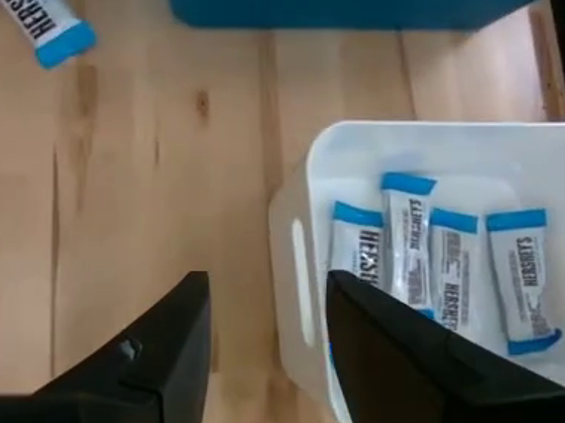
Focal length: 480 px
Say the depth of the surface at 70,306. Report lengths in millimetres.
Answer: Roughly 242 millimetres.
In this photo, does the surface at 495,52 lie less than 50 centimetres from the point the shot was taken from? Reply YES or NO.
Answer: YES
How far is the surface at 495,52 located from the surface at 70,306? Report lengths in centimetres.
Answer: Somewhere around 33.4 centimetres.
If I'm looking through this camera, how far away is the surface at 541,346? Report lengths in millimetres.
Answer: The surface at 541,346 sits about 304 millimetres away.
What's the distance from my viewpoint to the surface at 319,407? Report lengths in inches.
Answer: Close to 10.9 inches.
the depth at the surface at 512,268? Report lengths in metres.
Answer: It's 0.318 metres away.
